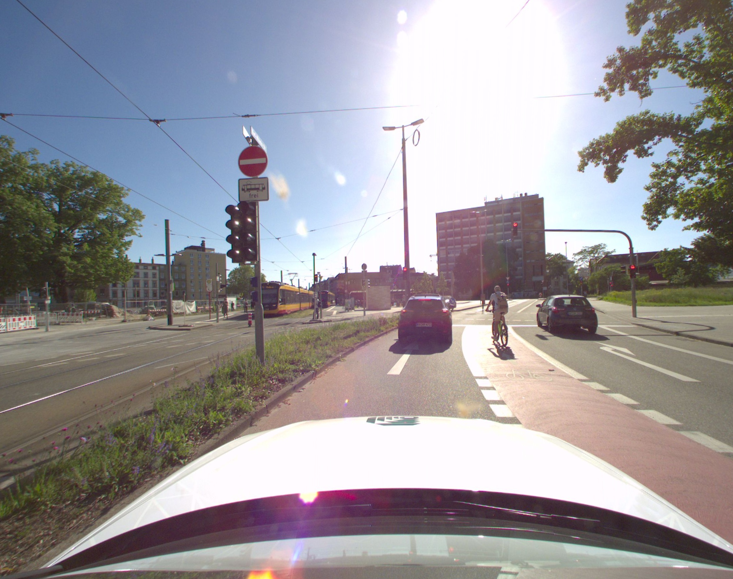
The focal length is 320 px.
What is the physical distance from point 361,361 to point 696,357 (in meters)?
7.94

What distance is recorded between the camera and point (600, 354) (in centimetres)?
761

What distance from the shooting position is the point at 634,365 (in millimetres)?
6385

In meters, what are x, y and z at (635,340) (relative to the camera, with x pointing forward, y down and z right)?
(9.77, 1.64, 8.80)

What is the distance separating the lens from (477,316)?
21.3m

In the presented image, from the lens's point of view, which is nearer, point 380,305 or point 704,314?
point 704,314

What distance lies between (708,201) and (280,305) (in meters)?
31.0

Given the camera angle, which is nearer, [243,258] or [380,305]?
[243,258]

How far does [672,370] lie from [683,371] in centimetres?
17

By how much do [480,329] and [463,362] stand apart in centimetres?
730

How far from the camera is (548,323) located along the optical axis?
1215cm

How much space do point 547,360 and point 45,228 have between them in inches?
2060

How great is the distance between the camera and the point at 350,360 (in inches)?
297

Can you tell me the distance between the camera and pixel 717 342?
29.5 ft

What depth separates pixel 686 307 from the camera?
2203 centimetres

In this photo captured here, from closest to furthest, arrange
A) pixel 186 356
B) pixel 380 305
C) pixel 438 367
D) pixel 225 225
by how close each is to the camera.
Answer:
pixel 225 225
pixel 438 367
pixel 186 356
pixel 380 305

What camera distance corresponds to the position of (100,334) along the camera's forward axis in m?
19.5

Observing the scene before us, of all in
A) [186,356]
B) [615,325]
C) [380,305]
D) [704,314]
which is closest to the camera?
[186,356]

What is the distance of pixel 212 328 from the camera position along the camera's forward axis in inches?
791

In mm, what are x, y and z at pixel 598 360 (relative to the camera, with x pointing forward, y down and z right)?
(6908, 1600, 5344)

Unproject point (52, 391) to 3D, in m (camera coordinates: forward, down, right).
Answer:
(6.14, 1.83, -5.64)

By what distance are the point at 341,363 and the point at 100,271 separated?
1979 inches

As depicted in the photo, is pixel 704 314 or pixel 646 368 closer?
pixel 646 368
